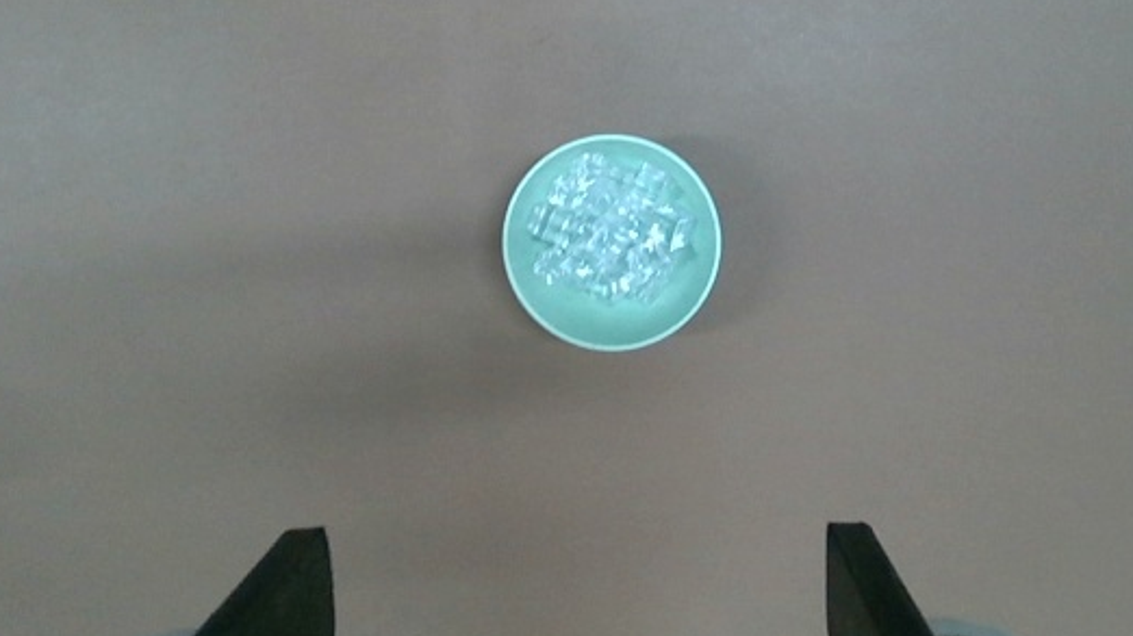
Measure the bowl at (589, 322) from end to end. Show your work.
Actual size ≈ 13.8 cm
Endpoints: (502, 243), (721, 243)
Size in the image = 721 - 502 = 219 px
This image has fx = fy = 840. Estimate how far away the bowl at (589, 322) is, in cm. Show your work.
Depth = focal length * actual size / size in the image = 840 * 13.8 / 219 = 52.9 cm
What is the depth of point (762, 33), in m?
0.550
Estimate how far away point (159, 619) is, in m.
0.620
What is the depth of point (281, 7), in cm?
55.5
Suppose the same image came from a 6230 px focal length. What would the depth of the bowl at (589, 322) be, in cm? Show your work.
Depth = focal length * actual size / size in the image = 6230 * 13.8 / 219 = 392.6 cm
